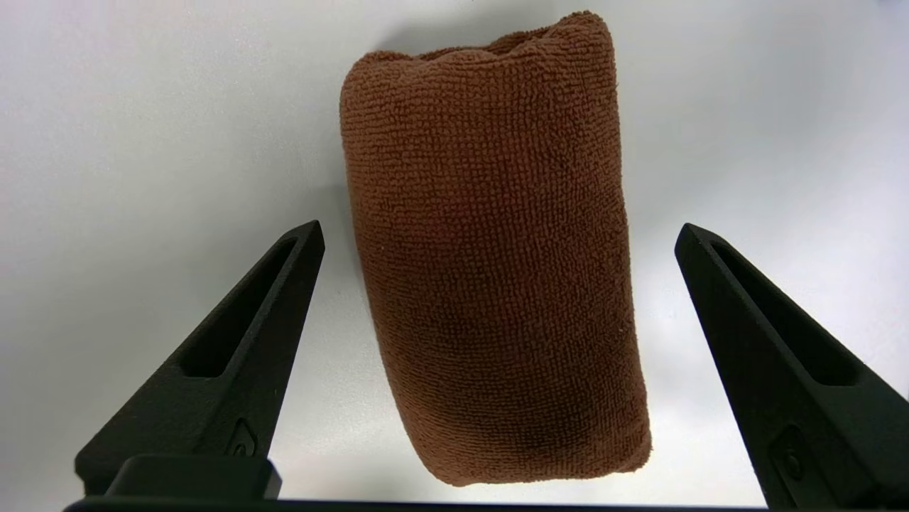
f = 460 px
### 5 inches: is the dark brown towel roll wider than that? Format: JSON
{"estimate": false}

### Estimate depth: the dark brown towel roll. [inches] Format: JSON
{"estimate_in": 3.7}

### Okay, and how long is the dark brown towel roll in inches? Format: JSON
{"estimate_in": 4.2}

